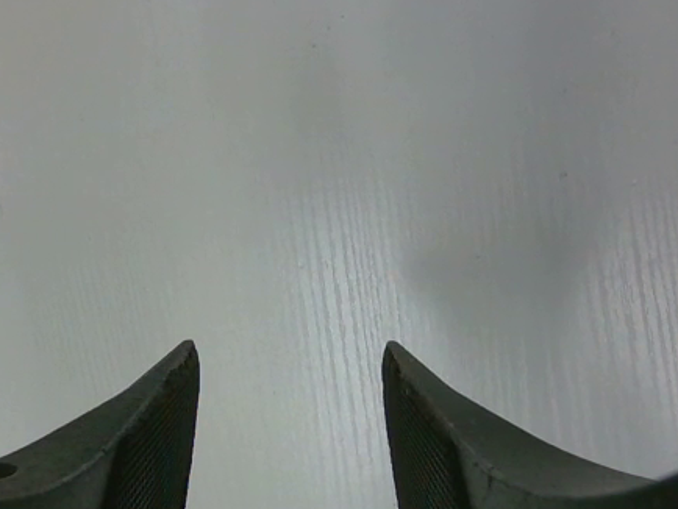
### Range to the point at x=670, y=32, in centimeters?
Roughly 17.8 cm.

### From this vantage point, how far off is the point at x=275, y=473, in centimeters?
About 23.9 cm from the camera.

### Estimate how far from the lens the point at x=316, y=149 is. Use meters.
It's 0.219 m away.

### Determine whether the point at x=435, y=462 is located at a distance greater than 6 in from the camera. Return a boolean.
False

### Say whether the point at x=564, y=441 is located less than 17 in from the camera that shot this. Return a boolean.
True

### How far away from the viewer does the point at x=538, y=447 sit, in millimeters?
It's about 86 mm away.

